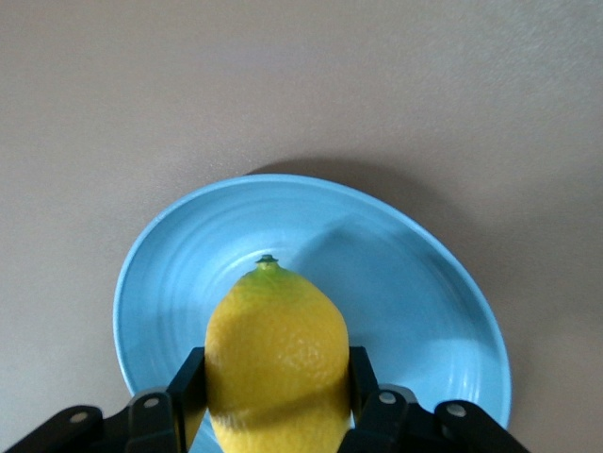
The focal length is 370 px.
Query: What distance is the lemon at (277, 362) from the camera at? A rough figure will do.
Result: about 118 millimeters
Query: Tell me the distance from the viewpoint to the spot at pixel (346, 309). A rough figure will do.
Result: about 175 millimeters
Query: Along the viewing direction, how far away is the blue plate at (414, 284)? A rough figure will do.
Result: about 161 millimeters
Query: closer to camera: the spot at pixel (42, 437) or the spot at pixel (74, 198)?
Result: the spot at pixel (42, 437)
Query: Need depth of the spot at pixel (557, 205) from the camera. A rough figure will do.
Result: about 147 millimeters
